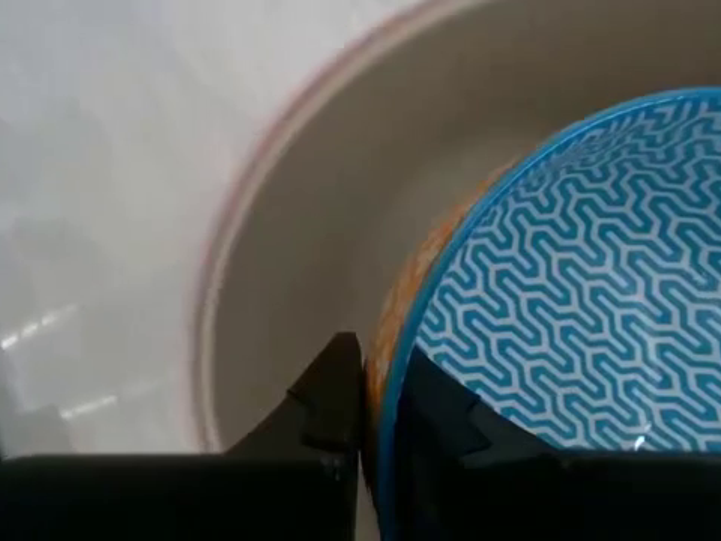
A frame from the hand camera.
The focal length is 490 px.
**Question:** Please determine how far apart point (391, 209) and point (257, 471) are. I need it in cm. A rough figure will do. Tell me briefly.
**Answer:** Approximately 16 cm.

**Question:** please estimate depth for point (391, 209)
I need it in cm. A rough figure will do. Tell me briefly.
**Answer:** Approximately 19 cm.

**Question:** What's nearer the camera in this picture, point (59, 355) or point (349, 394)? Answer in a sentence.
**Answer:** Point (349, 394) is closer to the camera.

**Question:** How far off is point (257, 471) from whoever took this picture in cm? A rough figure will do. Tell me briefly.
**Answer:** Roughly 4 cm.

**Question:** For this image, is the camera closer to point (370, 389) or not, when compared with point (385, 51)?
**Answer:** Yep

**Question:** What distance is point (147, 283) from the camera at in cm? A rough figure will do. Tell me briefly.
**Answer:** 19 cm from the camera.

